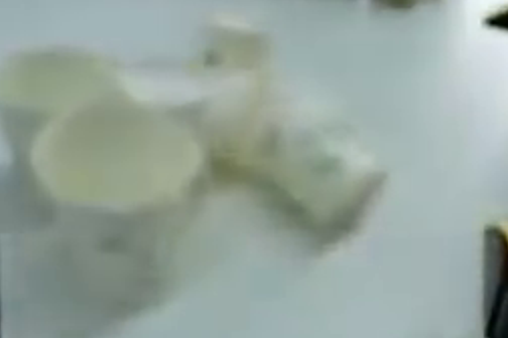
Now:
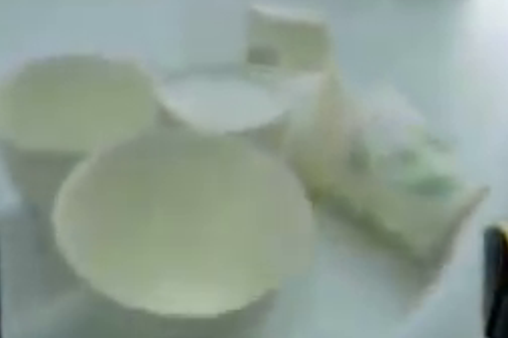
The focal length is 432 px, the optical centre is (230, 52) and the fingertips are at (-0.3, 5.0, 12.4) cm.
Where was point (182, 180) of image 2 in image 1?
[123, 135]
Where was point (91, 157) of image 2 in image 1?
[62, 116]
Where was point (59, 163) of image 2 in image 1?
[42, 120]
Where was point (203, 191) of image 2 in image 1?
[136, 144]
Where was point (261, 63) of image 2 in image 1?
[210, 63]
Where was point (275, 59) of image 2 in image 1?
[220, 60]
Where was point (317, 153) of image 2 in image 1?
[240, 135]
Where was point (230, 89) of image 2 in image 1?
[173, 78]
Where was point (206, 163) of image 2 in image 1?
[141, 126]
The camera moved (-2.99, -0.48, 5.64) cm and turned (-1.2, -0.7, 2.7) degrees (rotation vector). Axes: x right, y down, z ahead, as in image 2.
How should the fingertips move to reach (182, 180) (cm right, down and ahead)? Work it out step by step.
In image 1: (123, 135)
Lens distortion: small
Corrected for the turn = (123, 135) rotated by (1.2, 0.7, -2.7) degrees = (133, 130)
Disparity in y = 130 - 180 = -50 px
Pixels from centre = 130 - 52 = 78 px
Depth = (focal length * move down - pixels from centre * move ahead) / disparity = (432 * (-0.48) - 78 * 5.64) / (-50) = (-207.36 - 439.92) / (-50) = -647.28 / (-50) = 12.9 cm
Right of the camera ~ -1.5 cm
Down from the camera ~ 4.0 cm
From the fingertips = (right, down, depth) - fingertips = (-1.5, 4.0, 12.9) - (-0.3, 5.0, 12.4) = (-1.2, -1.0, 0.5) cm
Would closing now pinch that exact spot? maybe
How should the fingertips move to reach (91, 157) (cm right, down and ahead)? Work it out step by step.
In image 1: (62, 116)
Lens distortion: large, but it mostly cancels out here
Corrected for the turn = (62, 116) rotated by (1.2, 0.7, -2.7) degrees = (72, 114)
Disparity in y = 114 - 157 = -43 px
Pixels from centre = 114 - 52 = 62 px
Depth = (focal length * move down - pixels from centre * move ahead) / disparity = (432 * (-0.48) - 62 * 5.64) / (-43) = (-207.36 - 349.68) / (-43) = -557.04 / (-43) = 13.0 cm
Right of the camera ~ -4.5 cm
Down from the camera ~ 3.4 cm
From the fingertips = (right, down, depth) - fingertips = (-4.5, 3.4, 13.0) - (-0.3, 5.0, 12.4) = (-4.2, -1.6, 0.6) cm
Would closing now pinch that exact spot? maybe
